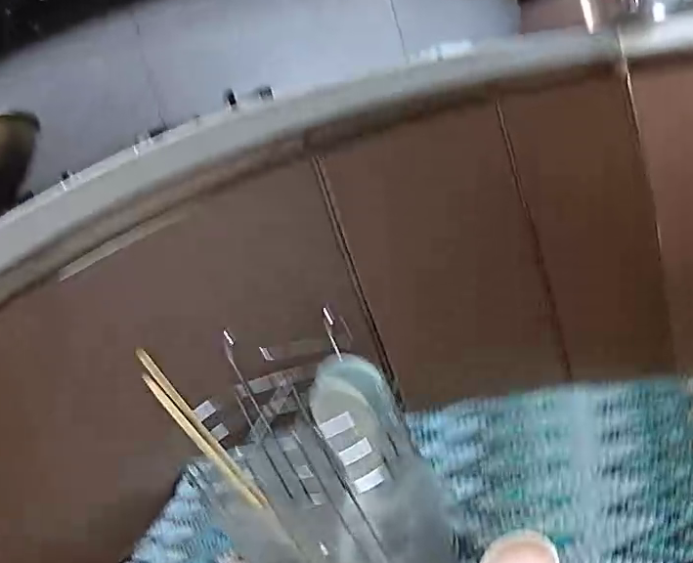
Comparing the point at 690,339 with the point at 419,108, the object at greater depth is the point at 690,339.
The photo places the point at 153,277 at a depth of 62cm.
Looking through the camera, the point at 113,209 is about 59cm away.
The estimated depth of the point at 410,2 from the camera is 137cm.
